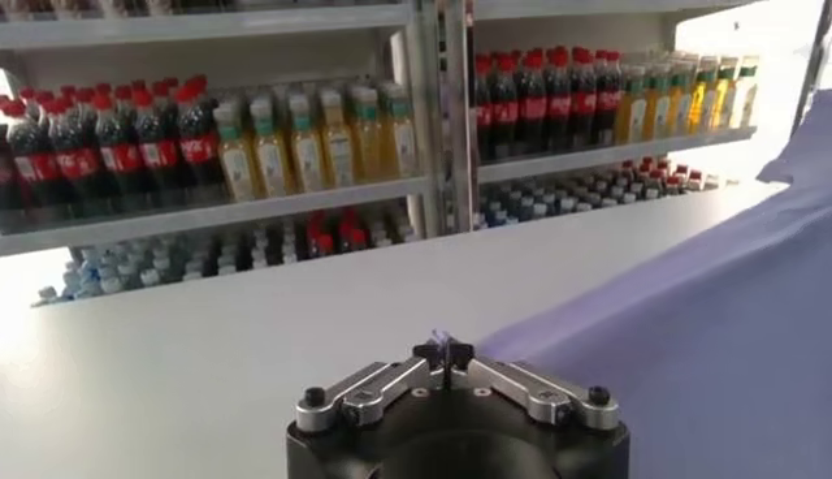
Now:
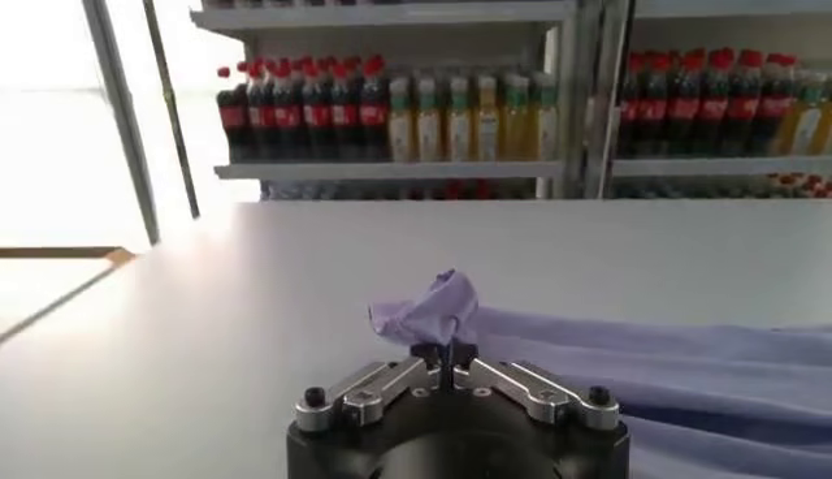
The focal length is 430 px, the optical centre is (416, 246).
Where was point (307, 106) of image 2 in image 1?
[105, 147]
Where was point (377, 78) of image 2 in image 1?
[198, 104]
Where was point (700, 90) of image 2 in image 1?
[545, 89]
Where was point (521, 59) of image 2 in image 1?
[369, 69]
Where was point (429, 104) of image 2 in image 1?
[267, 130]
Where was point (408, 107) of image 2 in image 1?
[242, 135]
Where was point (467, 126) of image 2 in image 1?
[316, 150]
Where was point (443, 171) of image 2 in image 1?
[299, 204]
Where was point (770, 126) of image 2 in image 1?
[609, 119]
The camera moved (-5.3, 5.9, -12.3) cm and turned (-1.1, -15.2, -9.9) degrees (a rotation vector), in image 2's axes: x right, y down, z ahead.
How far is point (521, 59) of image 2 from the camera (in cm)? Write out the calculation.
Match in image 1: (369, 69)
Lens distortion: small
With the camera's turn undone = (369, 69) rotated by (1.1, 15.2, 9.9) degrees = (516, 61)
Parallax in x = 516 - 521 = -5 px, too small to triangulate
Depth: about 130.4 cm
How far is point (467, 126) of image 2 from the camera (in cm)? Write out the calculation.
Match in image 1: (316, 150)
Lens distortion: small
With the camera's turn undone = (316, 150) rotated by (1.1, 15.2, 9.9) degrees = (449, 138)
Parallax in x = 449 - 467 = -18 px
Pixels from centre = 449 - 416 = 33 px
Depth = (focal length * move right - pixels from centre * move ahead) / parallax = (430 * (-5.3) - 33 * (-12.3)) / (-18) = (-2279 - (-405.9)) / (-18) = -1873.1 / (-18) = 104.1 cm
